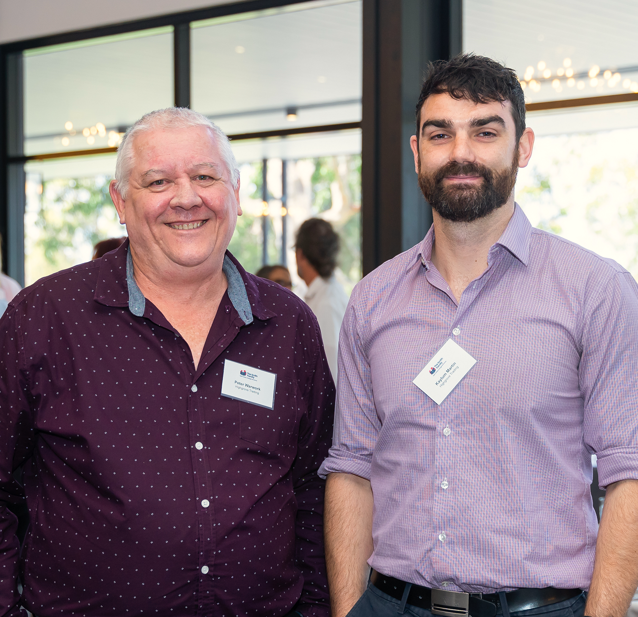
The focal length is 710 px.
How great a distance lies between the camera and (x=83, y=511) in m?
1.63

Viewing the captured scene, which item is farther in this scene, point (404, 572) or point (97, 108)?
point (97, 108)

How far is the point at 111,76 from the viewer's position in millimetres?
5531

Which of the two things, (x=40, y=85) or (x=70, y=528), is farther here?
(x=40, y=85)

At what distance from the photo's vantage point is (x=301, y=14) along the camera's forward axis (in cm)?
484

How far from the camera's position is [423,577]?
1592 mm

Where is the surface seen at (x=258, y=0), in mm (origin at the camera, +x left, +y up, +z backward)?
(415, 2116, -4891)

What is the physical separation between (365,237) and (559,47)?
155cm

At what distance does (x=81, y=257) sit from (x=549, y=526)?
5.11 meters

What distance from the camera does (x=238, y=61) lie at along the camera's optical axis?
16.7ft

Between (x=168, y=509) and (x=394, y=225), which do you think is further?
(x=394, y=225)

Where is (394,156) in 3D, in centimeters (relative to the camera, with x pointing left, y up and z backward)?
(-46, 92, -432)

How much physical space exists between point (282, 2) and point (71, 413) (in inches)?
155

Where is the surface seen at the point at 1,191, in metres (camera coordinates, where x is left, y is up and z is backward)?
(2.69, 0.99, -6.01)

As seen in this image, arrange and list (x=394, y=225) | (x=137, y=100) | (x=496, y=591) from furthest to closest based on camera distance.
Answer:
(x=137, y=100) > (x=394, y=225) > (x=496, y=591)

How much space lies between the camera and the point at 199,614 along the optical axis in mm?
1641

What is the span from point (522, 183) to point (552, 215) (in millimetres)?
251

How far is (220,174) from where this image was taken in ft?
6.02

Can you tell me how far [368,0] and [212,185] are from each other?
10.0 ft

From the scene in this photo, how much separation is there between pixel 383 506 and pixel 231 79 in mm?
4079

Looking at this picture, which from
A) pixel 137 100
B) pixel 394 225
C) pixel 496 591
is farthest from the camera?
pixel 137 100

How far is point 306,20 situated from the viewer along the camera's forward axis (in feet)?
15.8

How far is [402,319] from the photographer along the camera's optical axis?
1757 millimetres
